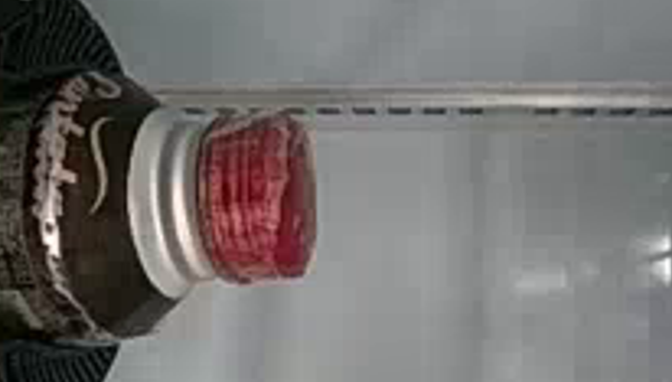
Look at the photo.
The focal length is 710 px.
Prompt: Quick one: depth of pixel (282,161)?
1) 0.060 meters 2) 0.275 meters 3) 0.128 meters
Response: 3) 0.128 meters

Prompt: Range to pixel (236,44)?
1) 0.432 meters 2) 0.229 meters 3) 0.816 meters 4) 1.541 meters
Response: 2) 0.229 meters

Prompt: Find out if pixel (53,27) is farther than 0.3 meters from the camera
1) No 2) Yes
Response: 1) No

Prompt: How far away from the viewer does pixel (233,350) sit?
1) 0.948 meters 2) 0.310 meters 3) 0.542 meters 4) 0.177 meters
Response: 2) 0.310 meters

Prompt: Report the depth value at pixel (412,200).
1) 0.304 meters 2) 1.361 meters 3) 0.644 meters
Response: 1) 0.304 meters

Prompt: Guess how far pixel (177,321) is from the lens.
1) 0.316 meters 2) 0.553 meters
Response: 1) 0.316 meters

